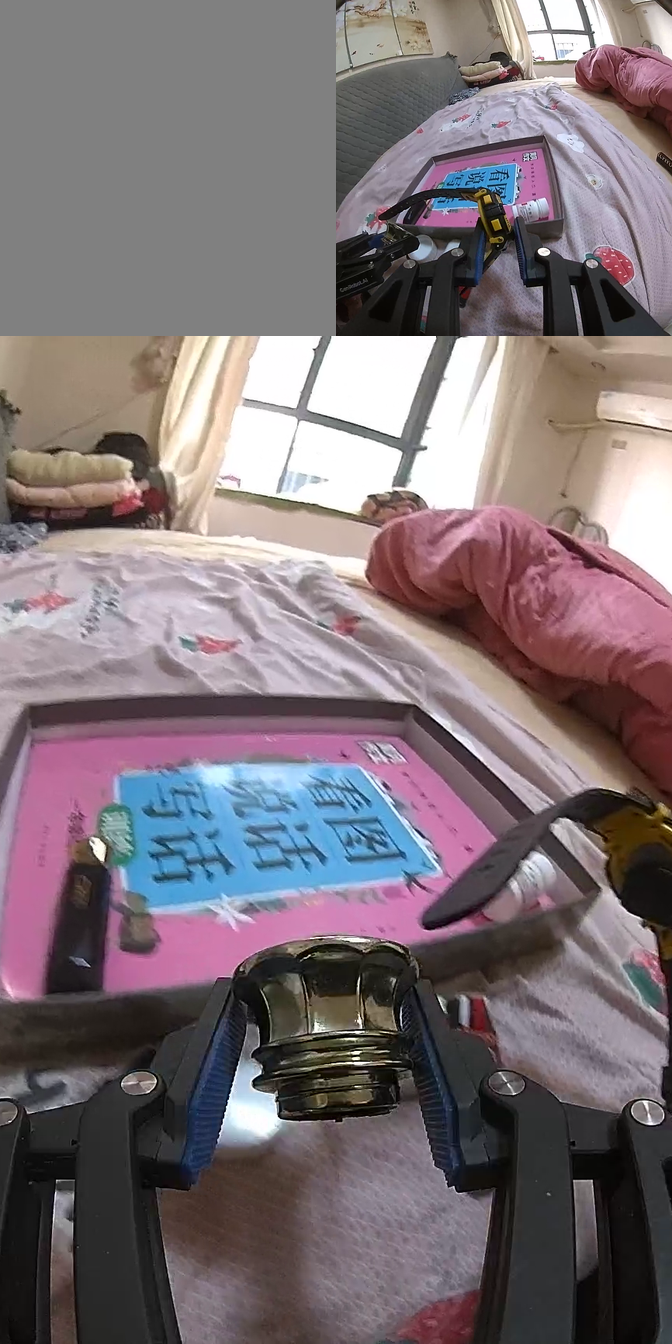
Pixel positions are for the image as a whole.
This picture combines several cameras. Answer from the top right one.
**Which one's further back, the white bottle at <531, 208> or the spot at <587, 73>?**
spot at <587, 73>

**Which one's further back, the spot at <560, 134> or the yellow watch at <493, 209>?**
spot at <560, 134>

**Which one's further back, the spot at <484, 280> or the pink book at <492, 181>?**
pink book at <492, 181>

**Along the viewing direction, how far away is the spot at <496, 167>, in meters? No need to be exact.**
0.33

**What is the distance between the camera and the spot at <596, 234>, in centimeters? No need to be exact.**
16

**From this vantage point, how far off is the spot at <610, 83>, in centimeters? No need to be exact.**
57

